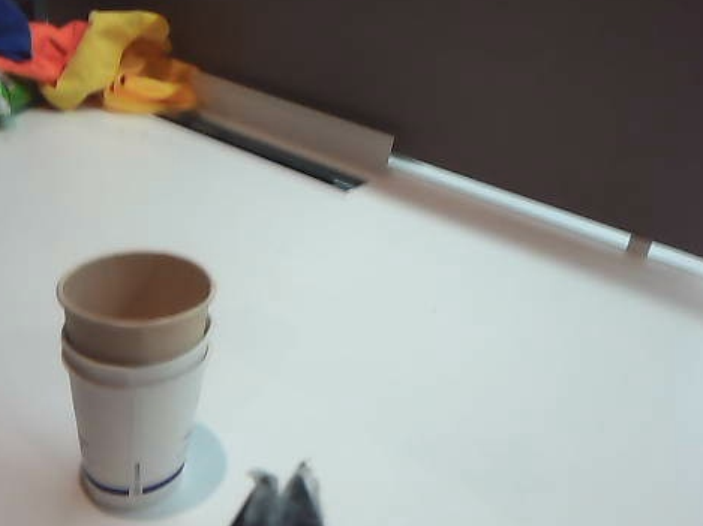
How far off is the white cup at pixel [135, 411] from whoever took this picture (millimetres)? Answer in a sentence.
From where the picture was taken, the white cup at pixel [135, 411] is about 333 mm away.
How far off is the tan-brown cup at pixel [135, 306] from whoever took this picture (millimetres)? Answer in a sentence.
From where the picture was taken, the tan-brown cup at pixel [135, 306] is about 380 mm away.
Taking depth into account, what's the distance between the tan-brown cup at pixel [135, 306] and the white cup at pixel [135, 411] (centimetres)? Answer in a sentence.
The estimated distance from the white cup at pixel [135, 411] to the tan-brown cup at pixel [135, 306] is 7 cm.
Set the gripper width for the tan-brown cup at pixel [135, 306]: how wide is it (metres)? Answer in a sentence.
In reality, the tan-brown cup at pixel [135, 306] is 0.06 m wide.
